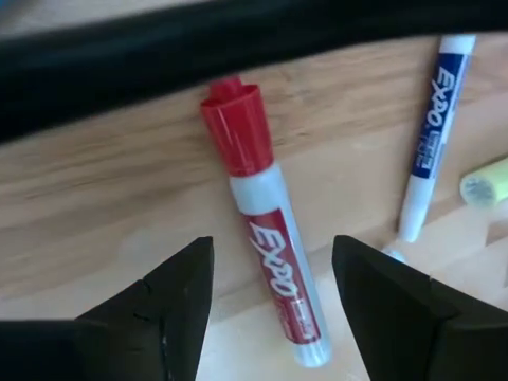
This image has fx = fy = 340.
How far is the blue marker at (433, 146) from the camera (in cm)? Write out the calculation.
Real span: about 1.2 cm
Edge pixels: (415, 141), (445, 149)
Span in pixels = sqrt((445 - 415)^2 + (149 - 141)^2) = 31 px
Distance from the camera = focal length * real span / span in pixels = 340 * 1.2 / 31 = 13.2 cm
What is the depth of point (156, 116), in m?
0.101
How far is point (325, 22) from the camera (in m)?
0.111
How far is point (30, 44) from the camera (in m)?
0.086
